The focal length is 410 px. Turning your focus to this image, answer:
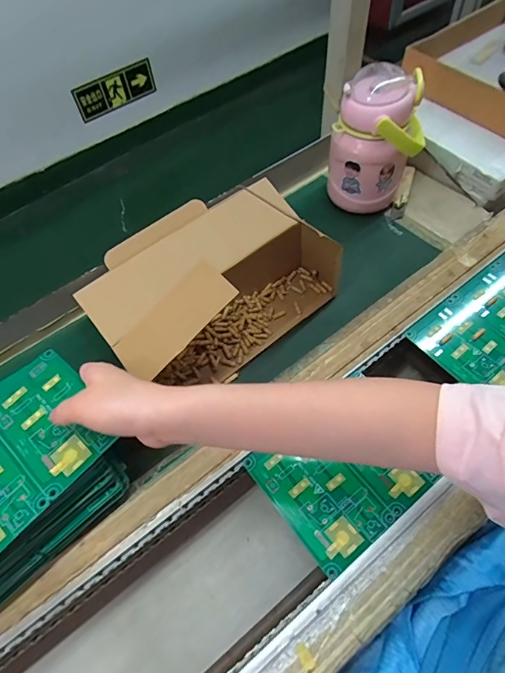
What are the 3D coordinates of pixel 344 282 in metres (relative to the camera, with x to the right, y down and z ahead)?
(0.115, -0.067, 0.517)

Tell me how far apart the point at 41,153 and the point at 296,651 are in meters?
2.087

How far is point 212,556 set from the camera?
48.3cm

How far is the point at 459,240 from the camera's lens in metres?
0.535

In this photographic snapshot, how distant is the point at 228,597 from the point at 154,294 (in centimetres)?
34.8

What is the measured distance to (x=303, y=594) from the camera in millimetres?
420

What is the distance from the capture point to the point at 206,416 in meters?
0.308

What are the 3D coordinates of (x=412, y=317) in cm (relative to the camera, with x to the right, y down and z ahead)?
(19.0, -2.2, 49.1)

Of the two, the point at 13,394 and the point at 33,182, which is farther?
the point at 33,182

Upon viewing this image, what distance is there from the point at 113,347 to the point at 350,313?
0.923ft

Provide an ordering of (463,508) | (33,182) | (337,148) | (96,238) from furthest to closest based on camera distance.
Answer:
(96,238), (33,182), (337,148), (463,508)

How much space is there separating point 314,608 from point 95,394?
26.1 cm

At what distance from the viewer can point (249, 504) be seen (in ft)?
1.626

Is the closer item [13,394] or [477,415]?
[477,415]

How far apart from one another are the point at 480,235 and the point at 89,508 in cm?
54.7

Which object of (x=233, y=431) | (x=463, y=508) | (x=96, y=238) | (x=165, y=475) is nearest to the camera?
(x=233, y=431)

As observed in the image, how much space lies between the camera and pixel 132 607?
46.5cm

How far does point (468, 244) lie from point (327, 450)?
1.214 ft

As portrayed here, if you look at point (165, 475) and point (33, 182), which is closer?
point (165, 475)

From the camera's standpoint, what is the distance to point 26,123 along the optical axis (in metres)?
1.759

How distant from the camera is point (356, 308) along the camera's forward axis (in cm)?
51.8

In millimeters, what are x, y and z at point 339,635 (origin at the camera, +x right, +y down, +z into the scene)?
(72, 245, 340)

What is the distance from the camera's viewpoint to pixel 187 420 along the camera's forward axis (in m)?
0.307
